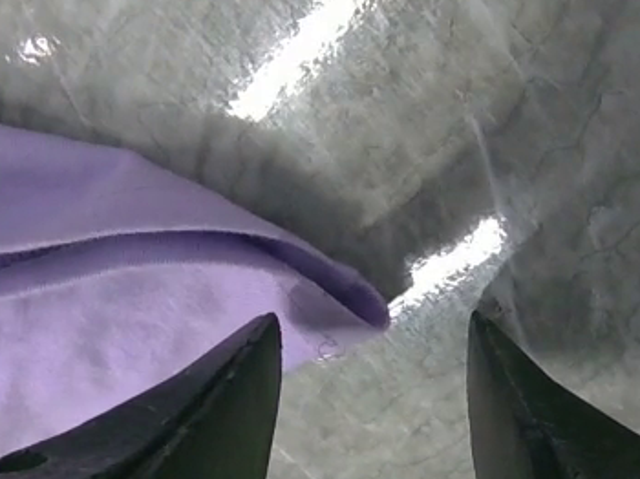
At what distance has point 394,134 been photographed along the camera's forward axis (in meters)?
0.13

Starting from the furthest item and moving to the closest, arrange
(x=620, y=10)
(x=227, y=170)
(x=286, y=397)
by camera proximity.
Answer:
(x=286, y=397)
(x=227, y=170)
(x=620, y=10)

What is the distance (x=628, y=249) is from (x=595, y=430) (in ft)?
0.17

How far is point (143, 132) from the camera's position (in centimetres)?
15.9

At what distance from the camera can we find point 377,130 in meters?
0.13

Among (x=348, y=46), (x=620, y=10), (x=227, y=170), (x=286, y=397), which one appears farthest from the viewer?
(x=286, y=397)

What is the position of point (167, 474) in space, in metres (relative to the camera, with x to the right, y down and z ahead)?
(-0.017, 0.026, 0.081)

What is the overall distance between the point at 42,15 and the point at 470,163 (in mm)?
94

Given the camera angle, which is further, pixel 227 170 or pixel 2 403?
pixel 2 403

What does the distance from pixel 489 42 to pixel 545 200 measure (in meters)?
0.03

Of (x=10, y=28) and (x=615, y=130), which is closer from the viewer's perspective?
(x=615, y=130)

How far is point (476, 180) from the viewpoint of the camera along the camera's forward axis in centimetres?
13.0

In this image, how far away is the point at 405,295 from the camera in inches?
5.94

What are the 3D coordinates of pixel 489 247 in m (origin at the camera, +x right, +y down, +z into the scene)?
(0.033, 0.002, 0.136)

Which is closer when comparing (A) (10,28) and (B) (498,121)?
(B) (498,121)

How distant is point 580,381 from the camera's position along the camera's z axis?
0.467 feet

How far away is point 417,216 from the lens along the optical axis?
140 millimetres

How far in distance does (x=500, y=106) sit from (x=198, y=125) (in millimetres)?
63

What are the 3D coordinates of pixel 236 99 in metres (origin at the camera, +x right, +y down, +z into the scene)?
(-0.016, -0.028, 0.144)

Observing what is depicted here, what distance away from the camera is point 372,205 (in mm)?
143

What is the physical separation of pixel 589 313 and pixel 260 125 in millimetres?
74

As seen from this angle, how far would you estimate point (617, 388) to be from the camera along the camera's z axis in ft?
0.46
